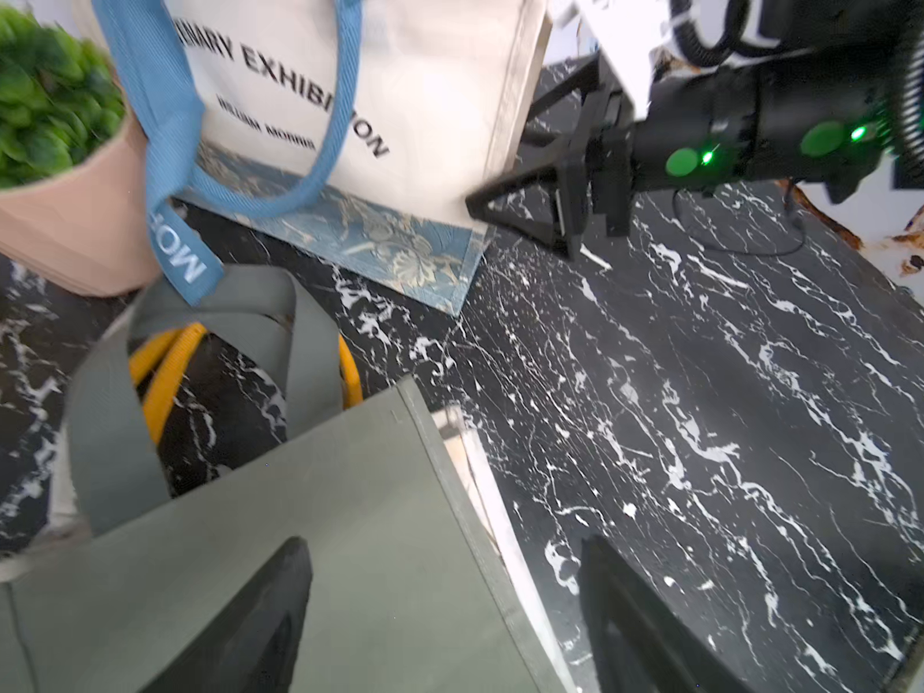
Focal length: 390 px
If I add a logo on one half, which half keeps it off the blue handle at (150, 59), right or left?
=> Right.
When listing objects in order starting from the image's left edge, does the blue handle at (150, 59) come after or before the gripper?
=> Before.
